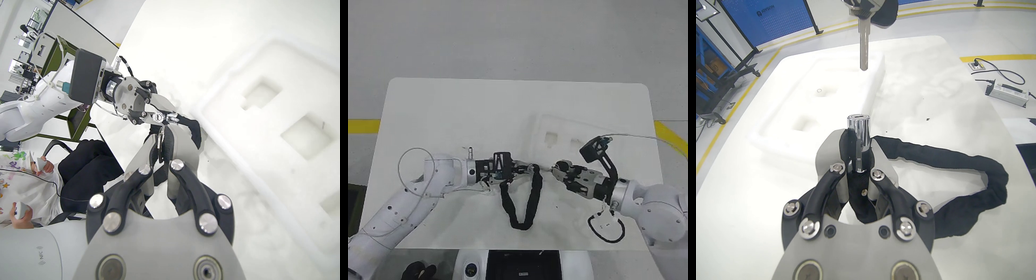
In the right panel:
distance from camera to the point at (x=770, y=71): 1.954 m
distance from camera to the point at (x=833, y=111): 0.238 m
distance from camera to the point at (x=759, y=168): 0.237 m
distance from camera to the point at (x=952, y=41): 1.329 m
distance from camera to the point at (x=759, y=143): 0.218 m
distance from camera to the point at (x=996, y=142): 0.187 m
